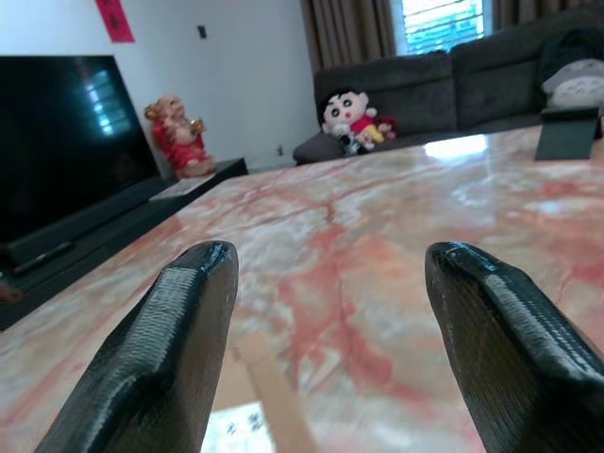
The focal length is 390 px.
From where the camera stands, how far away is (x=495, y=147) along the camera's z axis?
2.108 ft

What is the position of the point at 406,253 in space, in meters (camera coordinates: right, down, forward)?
(0.104, 0.029, 0.388)

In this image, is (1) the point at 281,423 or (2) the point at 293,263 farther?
(2) the point at 293,263

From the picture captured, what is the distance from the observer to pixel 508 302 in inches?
2.62

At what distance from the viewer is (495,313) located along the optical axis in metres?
0.07

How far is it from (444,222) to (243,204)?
1.255ft

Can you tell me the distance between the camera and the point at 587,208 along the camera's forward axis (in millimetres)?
385

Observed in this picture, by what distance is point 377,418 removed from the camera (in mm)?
220

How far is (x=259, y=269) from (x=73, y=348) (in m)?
0.20

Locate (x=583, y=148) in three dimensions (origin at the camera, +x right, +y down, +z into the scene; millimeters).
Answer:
(374, -102, 510)

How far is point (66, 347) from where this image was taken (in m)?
0.39

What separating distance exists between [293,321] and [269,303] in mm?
45

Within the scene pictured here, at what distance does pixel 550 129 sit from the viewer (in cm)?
54.8

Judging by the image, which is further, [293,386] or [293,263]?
[293,263]

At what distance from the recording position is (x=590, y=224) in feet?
1.17

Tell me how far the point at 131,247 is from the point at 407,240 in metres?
0.46

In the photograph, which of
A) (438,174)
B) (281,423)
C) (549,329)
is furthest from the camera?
(438,174)

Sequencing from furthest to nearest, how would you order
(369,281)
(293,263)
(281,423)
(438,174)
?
(438,174) > (293,263) > (369,281) > (281,423)

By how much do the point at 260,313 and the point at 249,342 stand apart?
4.3 centimetres

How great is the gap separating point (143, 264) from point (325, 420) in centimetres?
40.3

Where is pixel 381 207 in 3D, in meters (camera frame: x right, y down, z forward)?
(0.106, -0.024, 0.520)

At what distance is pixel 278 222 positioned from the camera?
0.56 m

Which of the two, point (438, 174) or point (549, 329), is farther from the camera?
point (438, 174)
